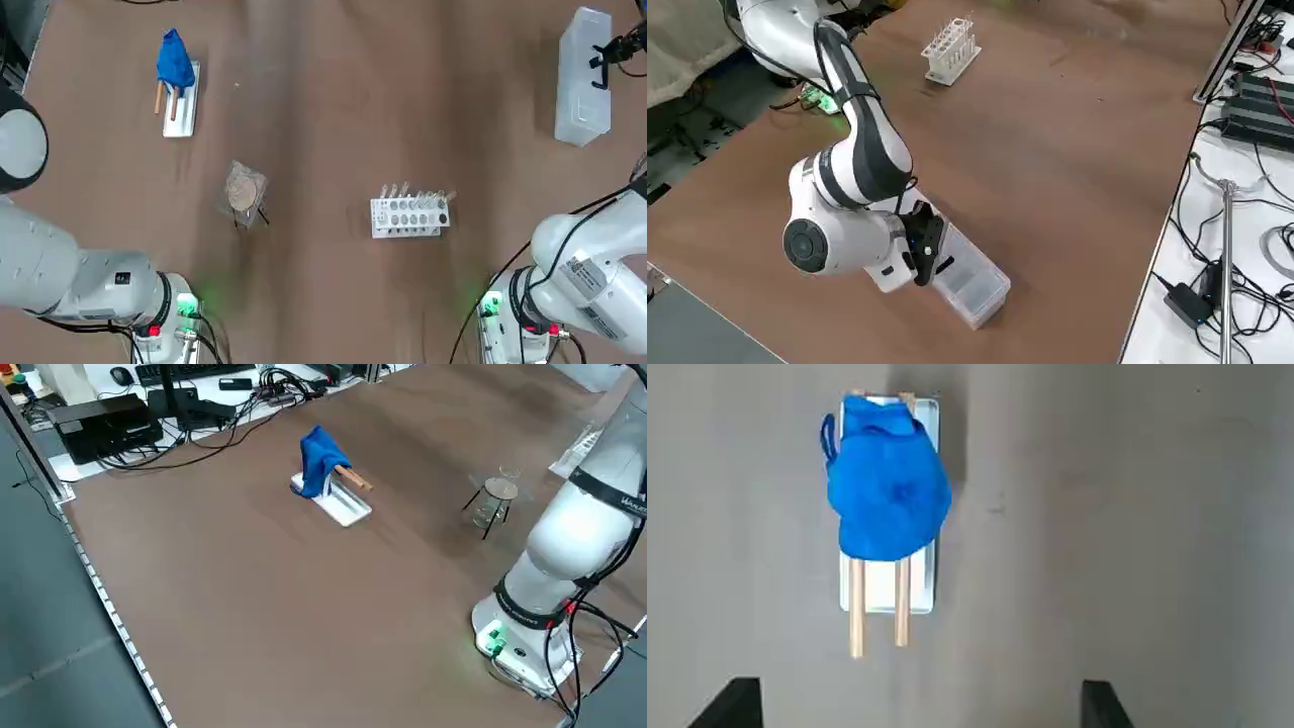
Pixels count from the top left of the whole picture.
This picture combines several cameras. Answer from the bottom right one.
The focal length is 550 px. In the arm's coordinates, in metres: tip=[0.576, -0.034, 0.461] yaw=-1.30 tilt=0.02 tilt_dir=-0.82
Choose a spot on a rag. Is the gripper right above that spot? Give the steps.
Rag: at (888, 490)
Where the gripper would land: (946, 508)
Error right in the picture ≈ -0.045 m
Error up in the picture ≈ 0.032 m
Picture right, in the arm's axes = (cos(yaw), sin(yaw)) = (cos(-1.30), sin(-1.30)) = (0.267, -0.964)
Picture up, in the arm's axes = (-sin(yaw), cos(yaw)) = (0.964, 0.267)
Move = error right · picture right + error up · picture up = -0.045 · (0.267, -0.964) + 0.032 · (0.964, 0.267) = (0.019, 0.052) m
Target = tip + move = (0.576, -0.034) + (0.019, 0.052) = (0.595, 0.018) m
Distance to move = √(0.019² + 0.052²) = 0.055 m
Lined up (within 0.02 m)? 0.055 ≥ 0.02, so no
